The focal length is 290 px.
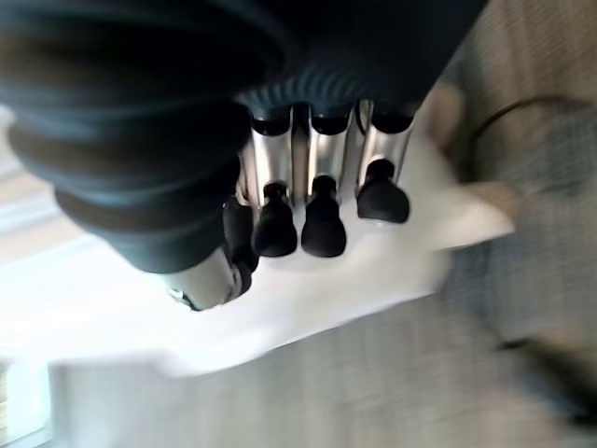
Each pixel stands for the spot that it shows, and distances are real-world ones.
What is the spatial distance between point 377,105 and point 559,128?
40.6 cm

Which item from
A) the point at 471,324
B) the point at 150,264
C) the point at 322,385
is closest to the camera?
the point at 150,264

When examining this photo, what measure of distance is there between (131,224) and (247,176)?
0.242 ft

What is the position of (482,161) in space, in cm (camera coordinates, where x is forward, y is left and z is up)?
(38.4, -25.5, 10.1)

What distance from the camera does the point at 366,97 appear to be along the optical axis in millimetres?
72

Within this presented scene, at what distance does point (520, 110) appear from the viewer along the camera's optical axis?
0.358m

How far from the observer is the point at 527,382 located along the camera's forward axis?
387 millimetres

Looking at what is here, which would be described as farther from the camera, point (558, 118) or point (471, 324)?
point (471, 324)

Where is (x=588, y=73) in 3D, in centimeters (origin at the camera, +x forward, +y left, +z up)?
(32.2, -33.9, 18.6)

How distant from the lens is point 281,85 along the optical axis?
0.221 ft

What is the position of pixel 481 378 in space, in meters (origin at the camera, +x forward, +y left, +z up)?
(0.416, -0.276, -0.197)

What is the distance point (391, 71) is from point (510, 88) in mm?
418

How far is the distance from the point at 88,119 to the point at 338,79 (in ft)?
0.168

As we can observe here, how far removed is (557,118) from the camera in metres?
0.342

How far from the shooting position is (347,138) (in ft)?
0.321

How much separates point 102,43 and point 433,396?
55.3 cm

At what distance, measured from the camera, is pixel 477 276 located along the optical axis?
1.326 ft

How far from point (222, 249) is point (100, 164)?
1.51 inches

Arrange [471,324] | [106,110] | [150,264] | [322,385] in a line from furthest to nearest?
[322,385] → [471,324] → [150,264] → [106,110]

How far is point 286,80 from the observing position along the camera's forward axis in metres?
0.066

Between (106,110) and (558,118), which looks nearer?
(106,110)

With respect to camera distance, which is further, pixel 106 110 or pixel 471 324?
pixel 471 324

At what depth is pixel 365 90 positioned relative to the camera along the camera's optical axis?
0.069m
